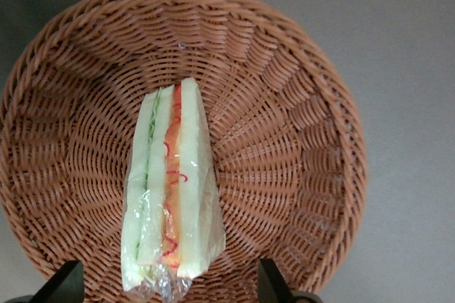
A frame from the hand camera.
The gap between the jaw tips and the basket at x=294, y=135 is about six inches.
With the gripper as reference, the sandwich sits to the left.
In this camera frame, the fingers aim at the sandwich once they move up.
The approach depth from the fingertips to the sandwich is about one inch.
